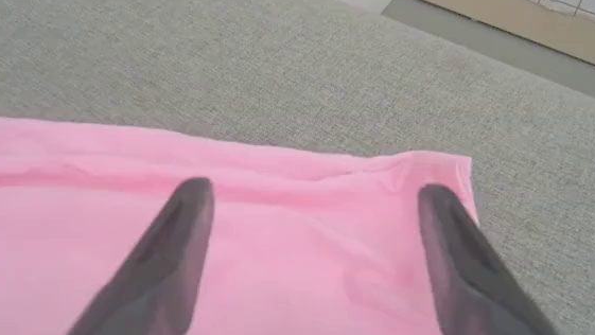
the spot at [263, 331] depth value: 16 cm
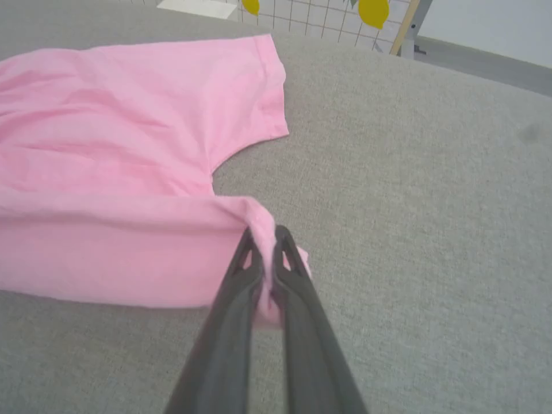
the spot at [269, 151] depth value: 25 cm
